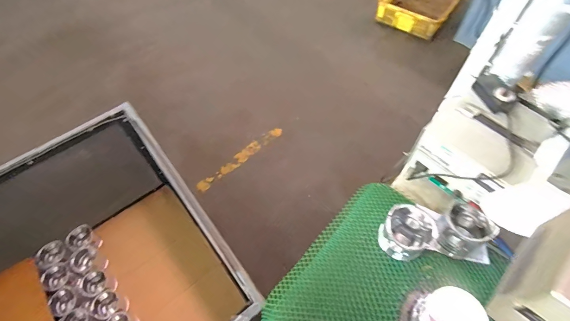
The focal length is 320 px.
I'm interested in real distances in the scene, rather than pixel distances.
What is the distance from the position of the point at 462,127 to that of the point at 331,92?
4.784 feet

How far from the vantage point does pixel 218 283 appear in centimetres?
113.9

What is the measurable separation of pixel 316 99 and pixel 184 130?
0.853 metres

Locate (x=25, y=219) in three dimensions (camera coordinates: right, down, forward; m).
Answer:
(-0.996, 0.227, 1.210)

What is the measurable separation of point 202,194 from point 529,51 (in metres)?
1.345

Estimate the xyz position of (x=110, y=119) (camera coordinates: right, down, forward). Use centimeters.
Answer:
(-52.9, -12.5, 95.9)

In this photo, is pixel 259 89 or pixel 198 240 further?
pixel 259 89

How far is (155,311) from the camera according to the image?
111.3cm

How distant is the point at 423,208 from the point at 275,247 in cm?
87.0

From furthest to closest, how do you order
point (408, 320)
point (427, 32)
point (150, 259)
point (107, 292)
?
point (427, 32) → point (150, 259) → point (107, 292) → point (408, 320)

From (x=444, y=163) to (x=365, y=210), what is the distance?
193 mm

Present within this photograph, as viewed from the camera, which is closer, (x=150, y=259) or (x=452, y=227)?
(x=452, y=227)

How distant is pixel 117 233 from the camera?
4.035ft

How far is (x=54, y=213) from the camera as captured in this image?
1253mm

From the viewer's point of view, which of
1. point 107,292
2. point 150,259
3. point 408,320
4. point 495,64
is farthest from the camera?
point 150,259

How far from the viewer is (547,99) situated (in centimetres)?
66.4

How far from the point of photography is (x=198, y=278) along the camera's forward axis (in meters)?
1.159

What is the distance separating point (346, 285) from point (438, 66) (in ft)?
5.860

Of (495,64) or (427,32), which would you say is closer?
(495,64)

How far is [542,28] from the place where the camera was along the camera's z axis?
0.607 m

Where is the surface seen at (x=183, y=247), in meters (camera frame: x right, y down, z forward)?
(-0.392, 0.336, 1.220)

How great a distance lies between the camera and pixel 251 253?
4.643 feet

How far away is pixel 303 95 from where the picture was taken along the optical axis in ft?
6.926
